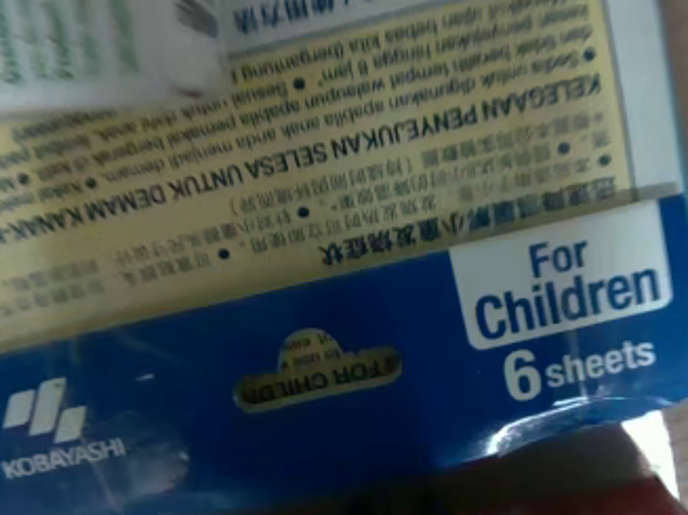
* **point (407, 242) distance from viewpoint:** 3 in
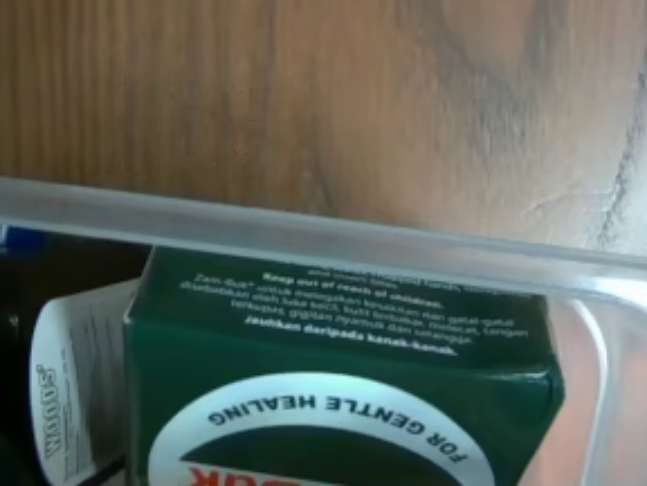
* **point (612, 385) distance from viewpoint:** 8 in
